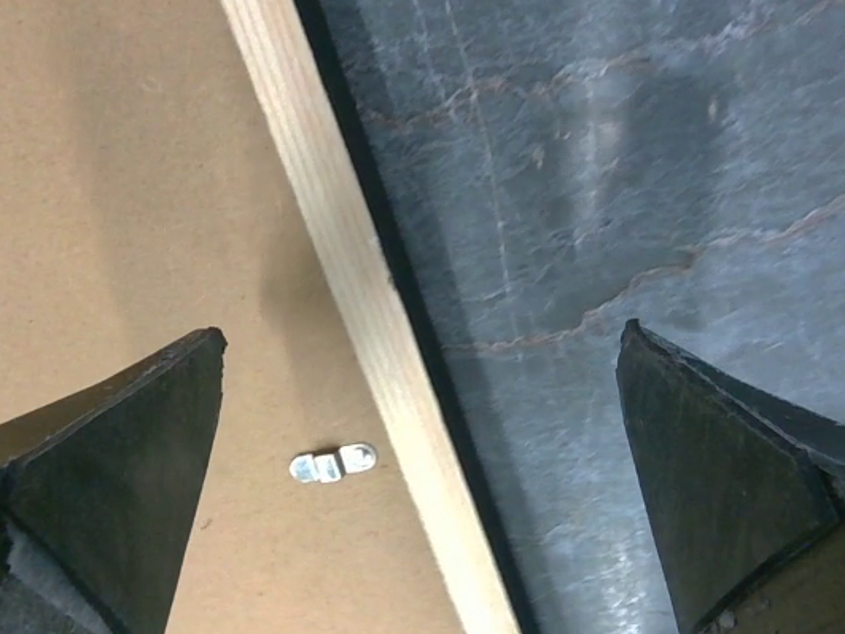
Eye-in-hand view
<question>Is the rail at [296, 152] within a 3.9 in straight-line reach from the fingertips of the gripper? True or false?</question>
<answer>true</answer>
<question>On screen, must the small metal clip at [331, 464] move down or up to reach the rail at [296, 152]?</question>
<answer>up</answer>
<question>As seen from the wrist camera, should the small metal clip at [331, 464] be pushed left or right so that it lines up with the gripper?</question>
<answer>right</answer>
